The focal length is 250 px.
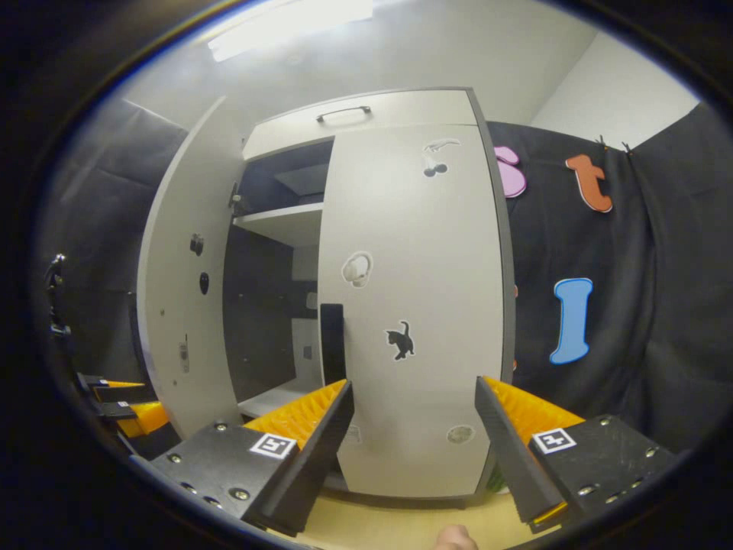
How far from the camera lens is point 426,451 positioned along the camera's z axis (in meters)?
0.30

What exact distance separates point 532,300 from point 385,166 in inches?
23.25

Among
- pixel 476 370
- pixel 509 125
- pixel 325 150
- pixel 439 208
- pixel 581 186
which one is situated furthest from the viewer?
pixel 509 125

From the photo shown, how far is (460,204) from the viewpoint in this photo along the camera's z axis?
1.071 ft

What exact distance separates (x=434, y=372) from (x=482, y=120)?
1.650 feet

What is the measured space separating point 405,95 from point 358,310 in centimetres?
49.2

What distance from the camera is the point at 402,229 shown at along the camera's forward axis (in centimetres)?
34.7

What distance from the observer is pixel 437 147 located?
0.35 metres

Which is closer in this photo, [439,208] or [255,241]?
[439,208]

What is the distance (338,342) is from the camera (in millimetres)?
311

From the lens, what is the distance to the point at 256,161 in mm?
463

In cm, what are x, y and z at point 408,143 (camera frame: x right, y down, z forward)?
(6.2, -25.5, 36.0)

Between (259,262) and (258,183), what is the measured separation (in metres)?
0.22

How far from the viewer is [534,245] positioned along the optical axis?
596 millimetres

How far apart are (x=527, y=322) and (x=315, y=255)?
68.3 cm

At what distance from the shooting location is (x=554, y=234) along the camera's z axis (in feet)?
1.89

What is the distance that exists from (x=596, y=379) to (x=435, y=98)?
1094 millimetres

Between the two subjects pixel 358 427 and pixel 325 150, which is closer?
pixel 358 427

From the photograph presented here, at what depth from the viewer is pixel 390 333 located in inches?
13.18

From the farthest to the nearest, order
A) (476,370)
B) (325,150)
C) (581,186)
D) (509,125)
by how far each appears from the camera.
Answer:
(509,125) → (581,186) → (325,150) → (476,370)

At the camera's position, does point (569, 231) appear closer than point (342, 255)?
No

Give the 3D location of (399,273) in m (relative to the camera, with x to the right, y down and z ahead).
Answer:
(0.046, -0.003, 0.341)

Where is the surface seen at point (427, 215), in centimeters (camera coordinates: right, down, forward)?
(8.6, -10.0, 33.9)
